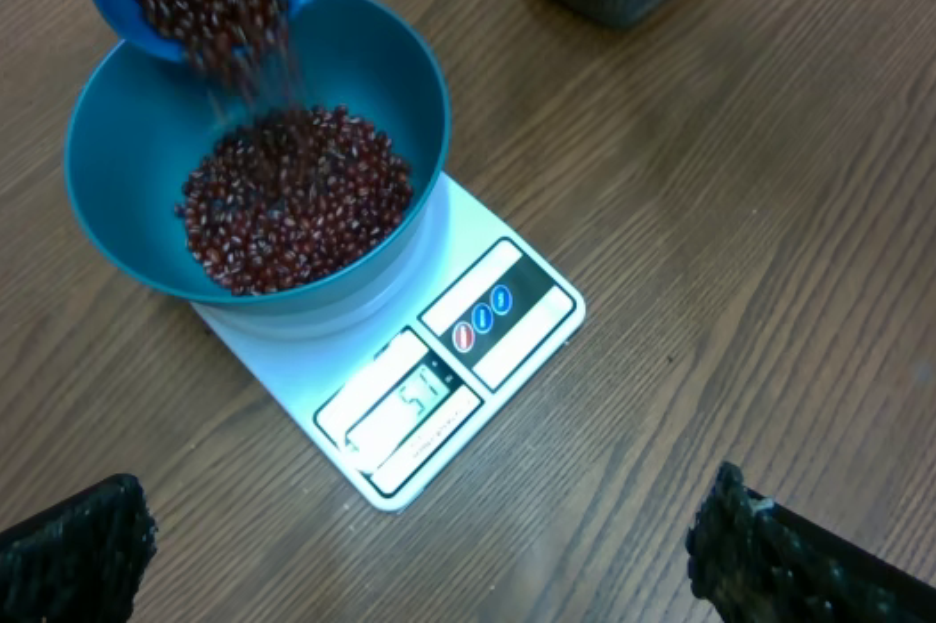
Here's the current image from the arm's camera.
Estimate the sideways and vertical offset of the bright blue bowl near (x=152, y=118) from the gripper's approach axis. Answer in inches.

The gripper should go 5.6 in to the left and 1.1 in up.

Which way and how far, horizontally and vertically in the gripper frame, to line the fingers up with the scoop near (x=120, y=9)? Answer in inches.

The in-plane displacement from the gripper axis to the scoop near (x=120, y=9) amounts to 4.7 in to the left and 3.0 in up.

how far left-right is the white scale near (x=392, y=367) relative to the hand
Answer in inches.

0.8 in to the left, approximately.

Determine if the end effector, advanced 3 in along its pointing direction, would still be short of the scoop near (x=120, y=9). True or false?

True

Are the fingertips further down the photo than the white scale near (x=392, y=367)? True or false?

True.

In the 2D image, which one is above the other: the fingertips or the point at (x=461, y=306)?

The point at (x=461, y=306) appears above the fingertips in the 2D image.

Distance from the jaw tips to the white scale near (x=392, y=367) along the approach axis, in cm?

Roughly 17.9 cm ahead of the tips.

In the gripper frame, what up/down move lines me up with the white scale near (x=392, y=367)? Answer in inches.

The TCP, moving up or down in the tool frame to center on the white scale near (x=392, y=367), needs to go 3.4 in down.

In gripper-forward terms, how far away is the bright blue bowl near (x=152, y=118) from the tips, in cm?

That'd be 23.1 cm.

